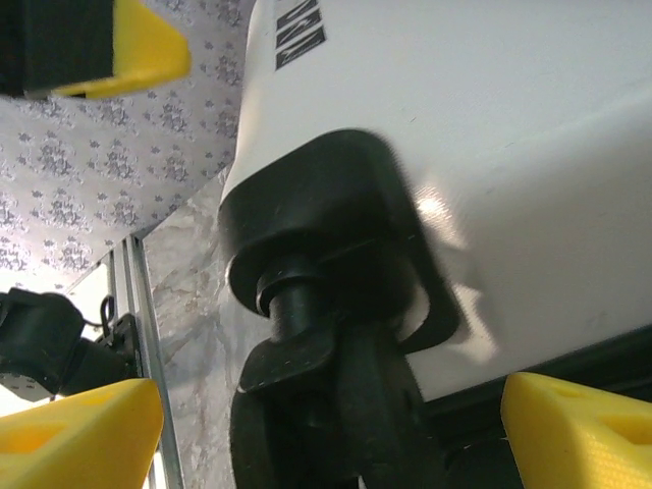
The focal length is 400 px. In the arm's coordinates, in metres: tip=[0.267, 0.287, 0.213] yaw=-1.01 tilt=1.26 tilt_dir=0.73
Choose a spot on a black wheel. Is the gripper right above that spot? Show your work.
Black wheel: pixel (326, 408)
Going straight down, the gripper lands at: (338, 400)
Error right in the picture ≈ -0.007 m
Error up in the picture ≈ 0.001 m
Picture right, in the arm's axes = (cos(yaw), sin(yaw)) = (cos(-1.01), sin(-1.01)) = (0.532, -0.847)
Picture up, in the arm's axes = (-sin(yaw), cos(yaw)) = (0.847, 0.532)
Move = error right · picture right + error up · picture up = -0.007 · (0.532, -0.847) + 0.001 · (0.847, 0.532) = (-0.003, 0.006) m
New position = tip + move = (0.267, 0.287) + (-0.003, 0.006) = (0.264, 0.293) m
Length of the move = √((-0.003)² + 0.006²) = 0.007 m
Lined up (within 0.02 m)? 0.007 < 0.02, so yes
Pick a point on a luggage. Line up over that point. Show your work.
Luggage: pixel (489, 132)
Going straight down, the gripper lands at: (338, 400)
Error right in the picture ≈ 0.055 m
Error up in the picture ≈ 0.046 m
Picture right, in the arm's axes = (cos(yaw), sin(yaw)) = (cos(-1.01), sin(-1.01)) = (0.532, -0.847)
Picture up, in the arm's axes = (-sin(yaw), cos(yaw)) = (0.847, 0.532)
Move = error right · picture right + error up · picture up = 0.055 · (0.532, -0.847) + 0.046 · (0.847, 0.532) = (0.068, -0.022) m
New position = tip + move = (0.267, 0.287) + (0.068, -0.022) = (0.335, 0.265) m
Length of the move = √(0.068² + (-0.022)²) = 0.071 m
Lined up already (within 0.02 m)? 0.071 ≥ 0.02, so no
